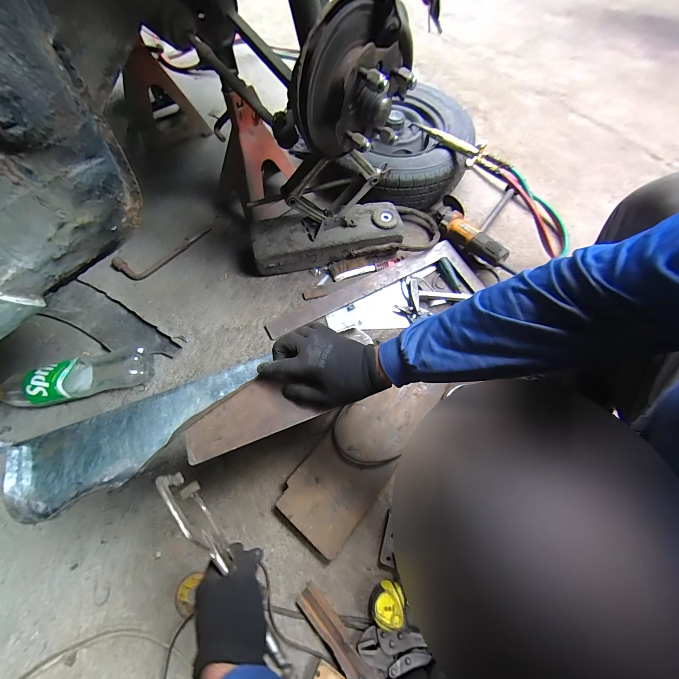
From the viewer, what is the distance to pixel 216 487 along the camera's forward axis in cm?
61.7

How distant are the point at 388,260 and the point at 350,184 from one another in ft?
0.81

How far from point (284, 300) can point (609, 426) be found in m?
0.77

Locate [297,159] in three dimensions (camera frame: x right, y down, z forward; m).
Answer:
(-0.156, -0.676, 1.079)

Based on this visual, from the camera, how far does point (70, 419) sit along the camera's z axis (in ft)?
2.23

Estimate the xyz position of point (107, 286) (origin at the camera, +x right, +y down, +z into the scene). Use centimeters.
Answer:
(-65.2, -14.8, 81.0)

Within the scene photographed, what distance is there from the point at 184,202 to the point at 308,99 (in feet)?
2.37

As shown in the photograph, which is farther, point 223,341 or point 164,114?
point 164,114

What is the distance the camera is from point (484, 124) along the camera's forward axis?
1329 millimetres

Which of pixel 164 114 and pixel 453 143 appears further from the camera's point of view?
pixel 164 114

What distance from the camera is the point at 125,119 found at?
1.07 m

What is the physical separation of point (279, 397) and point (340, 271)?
0.51 meters

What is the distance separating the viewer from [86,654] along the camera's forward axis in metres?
0.51

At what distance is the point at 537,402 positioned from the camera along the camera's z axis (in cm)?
61.2

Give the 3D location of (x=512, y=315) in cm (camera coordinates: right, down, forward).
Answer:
(18.4, -2.6, 30.5)

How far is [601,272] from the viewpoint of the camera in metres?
0.26

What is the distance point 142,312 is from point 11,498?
19.62 inches

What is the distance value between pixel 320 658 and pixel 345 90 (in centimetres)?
95.4

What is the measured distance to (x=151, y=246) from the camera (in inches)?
34.31

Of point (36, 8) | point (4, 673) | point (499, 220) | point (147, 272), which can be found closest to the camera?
point (36, 8)

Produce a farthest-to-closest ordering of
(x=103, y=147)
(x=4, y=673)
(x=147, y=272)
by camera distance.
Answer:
(x=147, y=272) > (x=4, y=673) > (x=103, y=147)

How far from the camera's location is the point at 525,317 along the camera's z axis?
0.983 ft

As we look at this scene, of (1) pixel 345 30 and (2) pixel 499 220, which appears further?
(2) pixel 499 220
